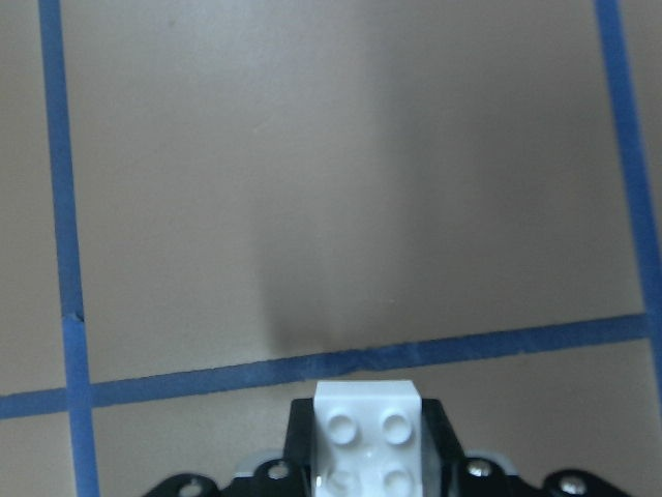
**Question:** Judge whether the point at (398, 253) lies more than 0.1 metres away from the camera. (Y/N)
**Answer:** Y

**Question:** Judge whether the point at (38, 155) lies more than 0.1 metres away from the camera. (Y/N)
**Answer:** Y

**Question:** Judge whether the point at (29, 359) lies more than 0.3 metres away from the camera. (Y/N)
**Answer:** N

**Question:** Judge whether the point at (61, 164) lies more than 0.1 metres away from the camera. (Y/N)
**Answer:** Y

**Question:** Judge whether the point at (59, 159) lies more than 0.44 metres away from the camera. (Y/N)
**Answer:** N

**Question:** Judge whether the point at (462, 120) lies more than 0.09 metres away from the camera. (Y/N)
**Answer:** Y

